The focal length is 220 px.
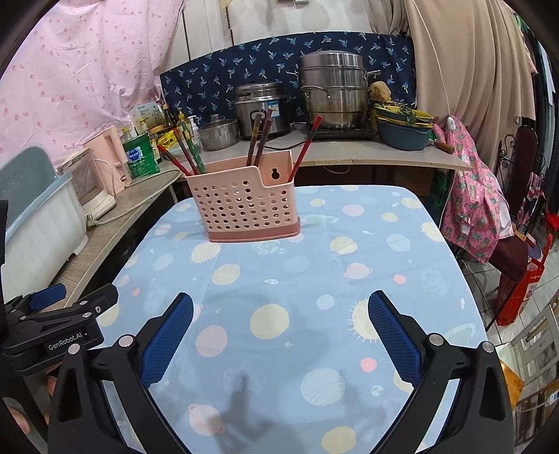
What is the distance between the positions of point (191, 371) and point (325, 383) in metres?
0.17

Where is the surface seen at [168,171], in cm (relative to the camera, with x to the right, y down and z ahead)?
(-39.7, -22.2, 67.0)

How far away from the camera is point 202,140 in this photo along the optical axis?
85.2 centimetres

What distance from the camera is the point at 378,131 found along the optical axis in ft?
2.38

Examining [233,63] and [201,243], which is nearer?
[201,243]

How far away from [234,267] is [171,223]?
267 mm

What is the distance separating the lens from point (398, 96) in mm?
799

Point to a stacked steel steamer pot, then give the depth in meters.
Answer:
[332,89], 0.633 meters

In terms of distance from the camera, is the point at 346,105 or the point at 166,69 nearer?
the point at 346,105

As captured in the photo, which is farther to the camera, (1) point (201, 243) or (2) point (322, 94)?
(2) point (322, 94)

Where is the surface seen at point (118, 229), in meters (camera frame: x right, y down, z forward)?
(-0.385, -0.011, 0.407)

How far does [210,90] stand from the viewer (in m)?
0.98

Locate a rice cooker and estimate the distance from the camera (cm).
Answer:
[260, 108], 79.3 cm

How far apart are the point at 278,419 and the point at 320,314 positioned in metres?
0.15

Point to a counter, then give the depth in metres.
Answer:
[349,150], 0.666 metres

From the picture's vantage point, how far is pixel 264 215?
38.2cm

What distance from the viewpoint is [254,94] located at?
2.504 ft

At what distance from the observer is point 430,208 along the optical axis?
2.611 feet

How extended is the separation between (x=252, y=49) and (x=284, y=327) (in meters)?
1.21

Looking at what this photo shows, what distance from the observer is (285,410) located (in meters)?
0.17
